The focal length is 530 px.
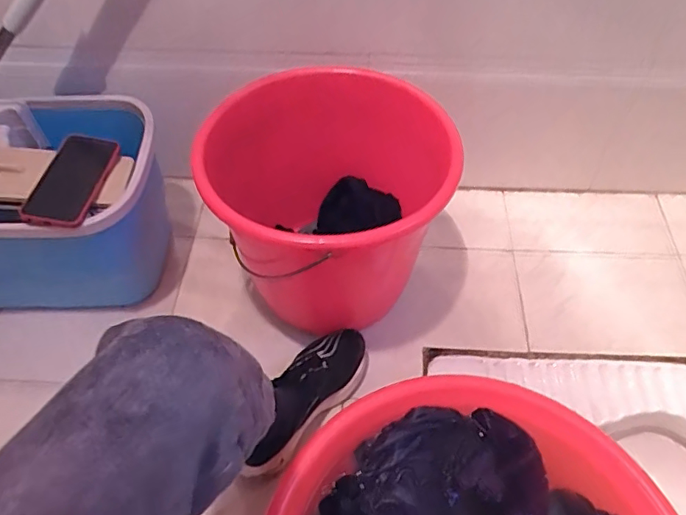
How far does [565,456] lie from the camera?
2.204ft

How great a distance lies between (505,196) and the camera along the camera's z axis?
110.0 centimetres

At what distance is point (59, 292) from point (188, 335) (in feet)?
2.19

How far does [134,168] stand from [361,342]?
1.435ft

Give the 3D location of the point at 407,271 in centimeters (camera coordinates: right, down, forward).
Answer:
(10.4, 2.2, 85.3)

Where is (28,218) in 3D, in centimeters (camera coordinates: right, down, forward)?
(-42.4, -5.2, 70.9)

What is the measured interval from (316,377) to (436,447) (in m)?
0.20

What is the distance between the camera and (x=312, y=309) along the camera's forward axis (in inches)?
32.54

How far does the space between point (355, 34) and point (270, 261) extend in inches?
20.99

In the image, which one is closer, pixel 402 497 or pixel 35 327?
pixel 402 497

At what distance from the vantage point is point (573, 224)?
1049 mm

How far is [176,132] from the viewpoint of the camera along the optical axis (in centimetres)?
106.5

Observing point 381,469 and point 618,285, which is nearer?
point 381,469

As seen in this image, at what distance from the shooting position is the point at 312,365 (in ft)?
2.56

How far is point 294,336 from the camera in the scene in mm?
951

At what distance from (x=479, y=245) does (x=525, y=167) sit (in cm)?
19.3

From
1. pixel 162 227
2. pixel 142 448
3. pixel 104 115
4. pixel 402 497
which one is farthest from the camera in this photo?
pixel 162 227

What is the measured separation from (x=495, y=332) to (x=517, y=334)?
0.125 feet

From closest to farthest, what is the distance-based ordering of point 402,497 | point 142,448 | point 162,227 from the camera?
point 142,448, point 402,497, point 162,227

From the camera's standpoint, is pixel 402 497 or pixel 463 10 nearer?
pixel 402 497

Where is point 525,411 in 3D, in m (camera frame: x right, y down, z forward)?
(0.238, 0.201, 0.685)

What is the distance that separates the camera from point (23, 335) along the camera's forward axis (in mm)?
921

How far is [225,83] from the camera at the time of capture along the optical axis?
99.4 centimetres
